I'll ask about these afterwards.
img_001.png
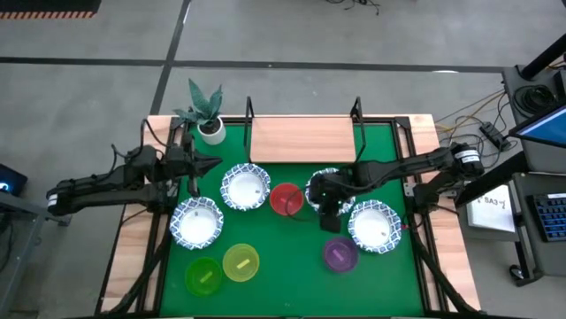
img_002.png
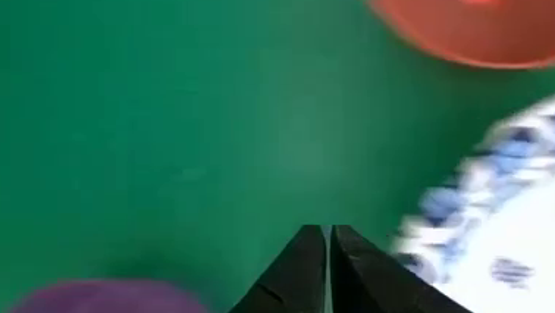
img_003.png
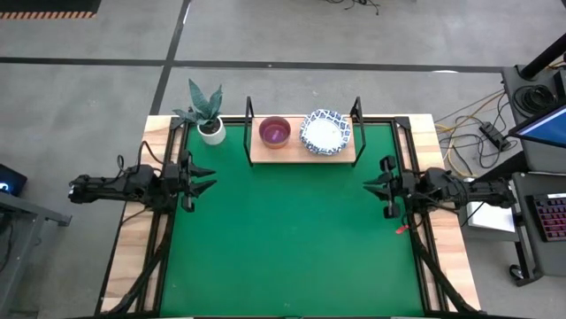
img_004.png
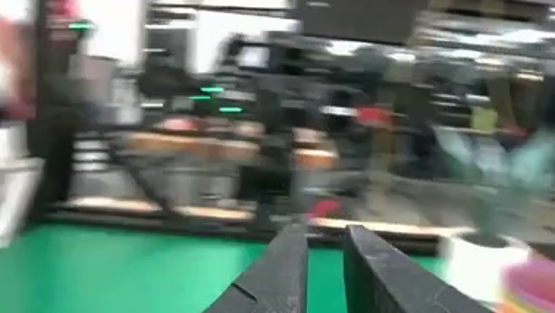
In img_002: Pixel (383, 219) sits 22.2 centimetres from the camera.
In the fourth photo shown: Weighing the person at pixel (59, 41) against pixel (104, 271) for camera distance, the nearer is pixel (104, 271).
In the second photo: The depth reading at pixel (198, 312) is 24.1 centimetres.
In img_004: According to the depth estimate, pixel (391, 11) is 429.7 centimetres from the camera.
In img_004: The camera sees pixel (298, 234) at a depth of 9.7 centimetres.
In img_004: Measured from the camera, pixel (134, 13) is 385.8 centimetres away.
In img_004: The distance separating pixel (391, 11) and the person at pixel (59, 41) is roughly 397.3 centimetres.
